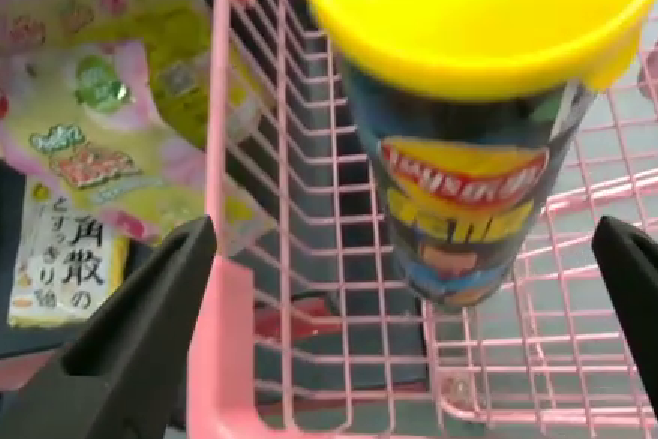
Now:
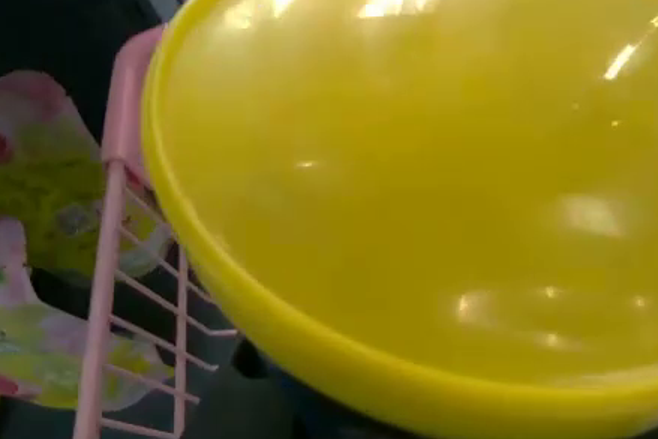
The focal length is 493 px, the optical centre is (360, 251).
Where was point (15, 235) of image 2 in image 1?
[139, 57]
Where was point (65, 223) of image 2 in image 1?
[172, 79]
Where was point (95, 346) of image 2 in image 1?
[218, 117]
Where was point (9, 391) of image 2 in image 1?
[137, 234]
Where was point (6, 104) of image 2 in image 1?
out of view
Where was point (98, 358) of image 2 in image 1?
[221, 126]
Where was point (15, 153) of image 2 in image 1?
[128, 4]
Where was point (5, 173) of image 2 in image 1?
[120, 25]
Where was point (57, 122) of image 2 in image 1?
out of view
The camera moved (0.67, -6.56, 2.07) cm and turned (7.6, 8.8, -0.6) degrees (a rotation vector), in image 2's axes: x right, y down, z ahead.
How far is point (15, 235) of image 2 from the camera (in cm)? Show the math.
In image 1: (139, 57)
Lens distortion: small
Without the rotation = (139, 57) rotated by (-7.6, -8.8, 0.6) degrees = (55, 114)
Disparity in y = 114 - 235 = -121 px
Pixels from centre = 114 - 251 = -137 px
Depth = (focal length * move down - pixels from centre * move ahead) / disparity = (493 * (-6.56) - (-137) * 2.07) / (-121) = (-3234.08 - (-283.59)) / (-121) = -2950.49 / (-121) = 24.4 cm
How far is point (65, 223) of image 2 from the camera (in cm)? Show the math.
In image 1: (172, 79)
Lens distortion: small
Without the rotation = (172, 79) rotated by (-7.6, -8.8, 0.6) degrees = (90, 138)
Disparity in y = 138 - 223 = -85 px
Pixels from centre = 138 - 251 = -113 px
Depth = (focal length * move down - pixels from centre * move ahead) / disparity = (493 * (-6.56) - (-113) * 2.07) / (-85) = (-3234.08 - (-233.91)) / (-85) = -3000.17 / (-85) = 35.3 cm
